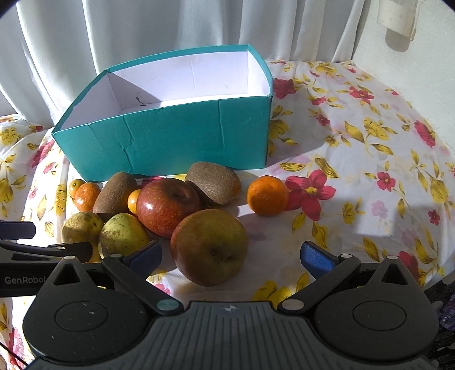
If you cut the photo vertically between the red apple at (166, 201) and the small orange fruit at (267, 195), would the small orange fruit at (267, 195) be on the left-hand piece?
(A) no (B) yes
(A)
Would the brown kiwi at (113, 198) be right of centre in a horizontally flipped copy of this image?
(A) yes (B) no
(A)
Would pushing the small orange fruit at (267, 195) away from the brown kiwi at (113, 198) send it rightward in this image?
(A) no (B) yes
(B)
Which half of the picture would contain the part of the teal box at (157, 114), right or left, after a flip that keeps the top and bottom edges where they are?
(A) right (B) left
(A)
